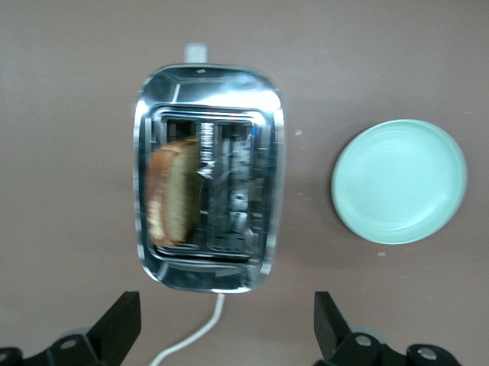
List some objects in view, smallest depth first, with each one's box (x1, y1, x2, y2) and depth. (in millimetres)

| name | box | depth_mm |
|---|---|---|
| bread slice | [145, 136, 199, 246] | 283 |
| silver toaster | [134, 63, 285, 293] | 292 |
| mint green plate | [332, 120, 467, 244] | 473 |

